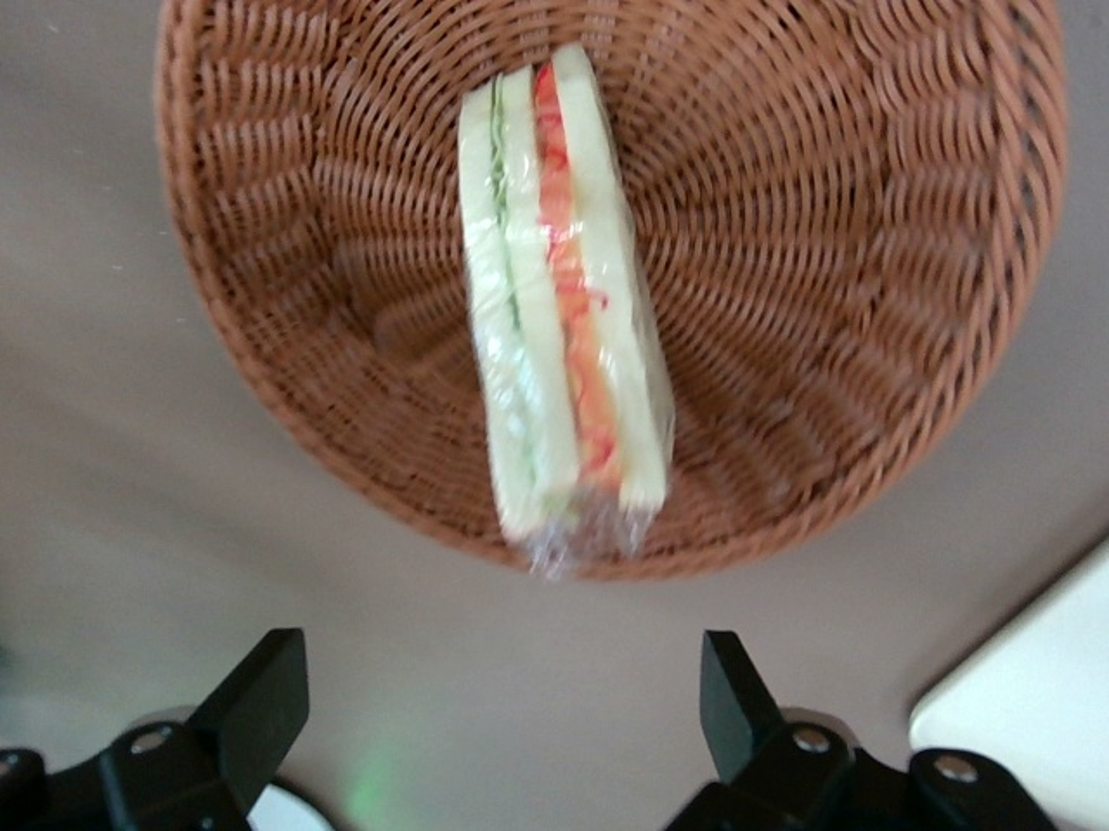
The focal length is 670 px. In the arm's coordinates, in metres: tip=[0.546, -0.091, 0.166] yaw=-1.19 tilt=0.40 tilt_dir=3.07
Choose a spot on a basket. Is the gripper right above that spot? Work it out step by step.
Basket: at (834, 260)
Where the gripper would land: (538, 546)
Gap right in the image: about 0.092 m
Gap up in the image: about 0.053 m
Image right, in the arm's axes = (cos(yaw), sin(yaw)) = (cos(-1.19), sin(-1.19)) = (0.372, -0.928)
Image up, in the arm's axes = (-sin(yaw), cos(yaw)) = (0.928, 0.372)
Move = gap right * image right + gap up * image up = 0.092 * (0.372, -0.928) + 0.053 * (0.928, 0.372) = (0.083, -0.066) m
Target = tip + move = (0.546, -0.091) + (0.083, -0.066) = (0.629, -0.157) m
Distance to move = sqrt(0.083^2 + (-0.066)^2) = 0.106 m
Lined up (within 0.02 m)? 0.106 >= 0.02, so no
